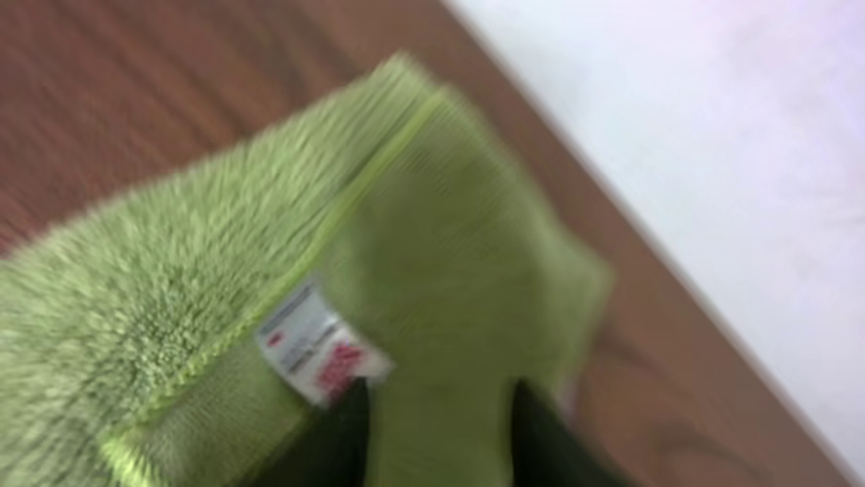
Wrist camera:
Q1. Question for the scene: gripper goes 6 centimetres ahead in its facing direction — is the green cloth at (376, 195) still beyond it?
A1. Yes.

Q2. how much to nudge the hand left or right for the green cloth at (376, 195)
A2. 2.6 centimetres left to line up with the green cloth at (376, 195).

